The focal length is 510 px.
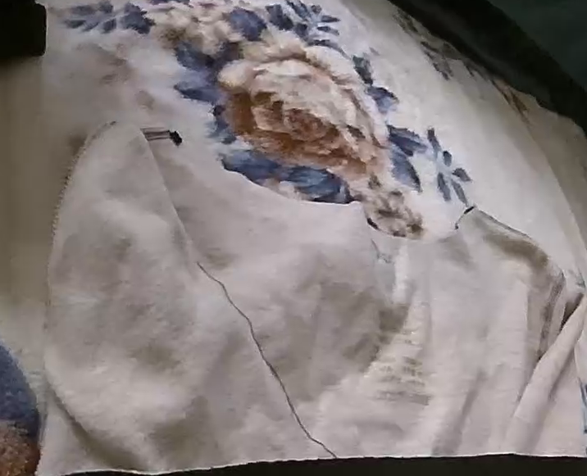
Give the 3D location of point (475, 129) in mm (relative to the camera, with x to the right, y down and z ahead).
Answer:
(141, -88, 361)

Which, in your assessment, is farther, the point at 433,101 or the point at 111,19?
the point at 433,101

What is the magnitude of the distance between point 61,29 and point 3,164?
0.089 meters

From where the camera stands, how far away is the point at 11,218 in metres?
0.148

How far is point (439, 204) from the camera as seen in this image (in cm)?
27.6

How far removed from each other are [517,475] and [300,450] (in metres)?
0.111

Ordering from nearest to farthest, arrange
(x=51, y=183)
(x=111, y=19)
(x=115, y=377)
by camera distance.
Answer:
1. (x=115, y=377)
2. (x=51, y=183)
3. (x=111, y=19)

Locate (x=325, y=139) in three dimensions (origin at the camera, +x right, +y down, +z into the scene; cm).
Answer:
(1.8, -4.9, 24.6)

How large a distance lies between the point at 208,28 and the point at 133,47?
4.9cm

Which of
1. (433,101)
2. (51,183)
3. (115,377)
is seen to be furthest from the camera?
(433,101)

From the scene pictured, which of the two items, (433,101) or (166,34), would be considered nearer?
(166,34)

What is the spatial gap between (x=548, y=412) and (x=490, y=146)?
20.6 cm

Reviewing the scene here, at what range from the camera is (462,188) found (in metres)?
0.301

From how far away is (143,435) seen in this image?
0.117 meters

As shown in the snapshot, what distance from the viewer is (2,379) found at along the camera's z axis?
0.394 ft

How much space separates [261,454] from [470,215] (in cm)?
19.7

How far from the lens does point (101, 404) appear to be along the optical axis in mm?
115

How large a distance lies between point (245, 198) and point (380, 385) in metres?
0.089

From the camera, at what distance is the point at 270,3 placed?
0.294 meters

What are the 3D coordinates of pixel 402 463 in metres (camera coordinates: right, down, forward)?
(0.043, 0.077, 0.163)

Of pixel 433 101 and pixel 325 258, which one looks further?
pixel 433 101

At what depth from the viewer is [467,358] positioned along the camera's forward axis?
8.60 inches

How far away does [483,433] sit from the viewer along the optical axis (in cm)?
20.2
